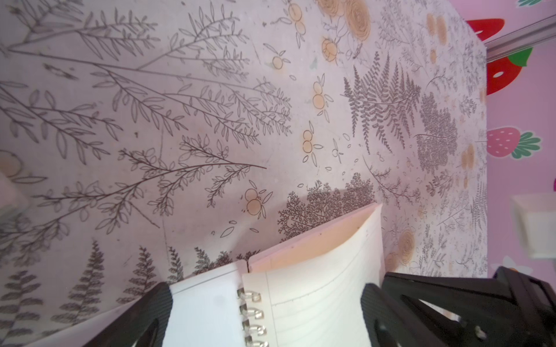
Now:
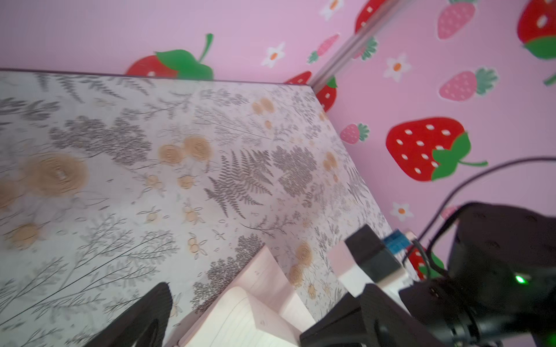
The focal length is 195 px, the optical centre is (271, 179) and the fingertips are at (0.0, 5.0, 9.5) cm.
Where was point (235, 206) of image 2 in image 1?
[365, 130]
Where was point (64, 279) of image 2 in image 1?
[147, 58]
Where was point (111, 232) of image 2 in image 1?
[225, 42]
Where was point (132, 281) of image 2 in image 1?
[226, 131]
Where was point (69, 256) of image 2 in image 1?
[164, 31]
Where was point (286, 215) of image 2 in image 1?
[408, 186]
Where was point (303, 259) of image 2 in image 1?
[403, 252]
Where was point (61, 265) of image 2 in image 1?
[150, 36]
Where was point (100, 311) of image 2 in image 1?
[175, 141]
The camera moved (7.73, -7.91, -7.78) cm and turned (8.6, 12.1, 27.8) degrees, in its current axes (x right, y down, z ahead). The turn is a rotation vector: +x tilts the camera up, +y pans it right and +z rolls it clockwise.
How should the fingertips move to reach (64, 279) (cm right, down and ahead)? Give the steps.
In image 1: (147, 58)
Lens distortion: small, but non-square pixels can throw off triangulation
Depth ≈ 15.8 cm
Right of the camera ≈ -16.9 cm
Down from the camera ≈ 7.6 cm
Offset = (right, down, depth) − fingertips = (-16.9, 7.6, 15.8) − (0.0, 5.0, 9.5) = (-16.9, 2.6, 6.3) cm
Would the fingertips close on that exact spot? no
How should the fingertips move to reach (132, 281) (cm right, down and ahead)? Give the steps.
In image 1: (226, 131)
Lens distortion: small, but non-square pixels can throw off triangulation
Depth ≈ 18.3 cm
Right of the camera ≈ -13.1 cm
Down from the camera ≈ 8.9 cm
Offset = (right, down, depth) − fingertips = (-13.1, 8.9, 18.3) − (0.0, 5.0, 9.5) = (-13.1, 3.9, 8.8) cm
Would the fingertips close on that exact spot? no
